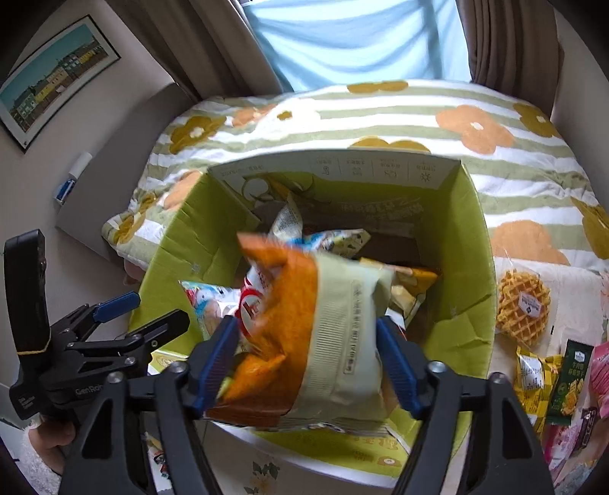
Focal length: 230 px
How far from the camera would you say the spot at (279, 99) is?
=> 1006 mm
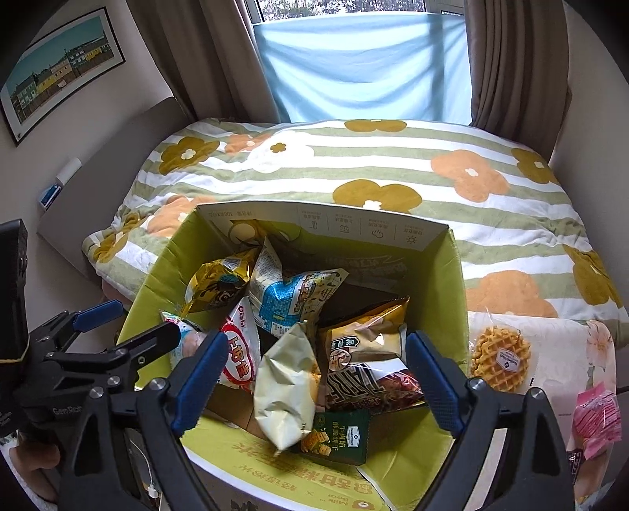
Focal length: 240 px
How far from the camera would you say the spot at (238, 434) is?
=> 211 mm
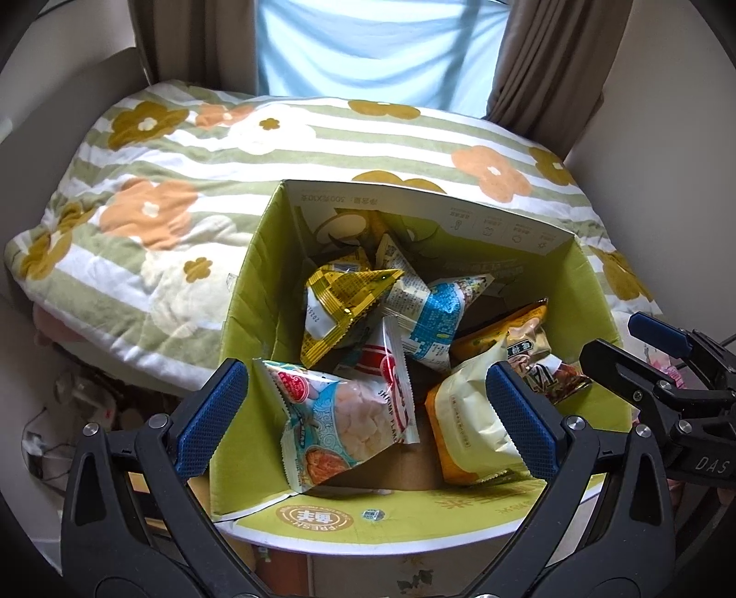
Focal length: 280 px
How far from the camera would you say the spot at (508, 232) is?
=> 257 mm
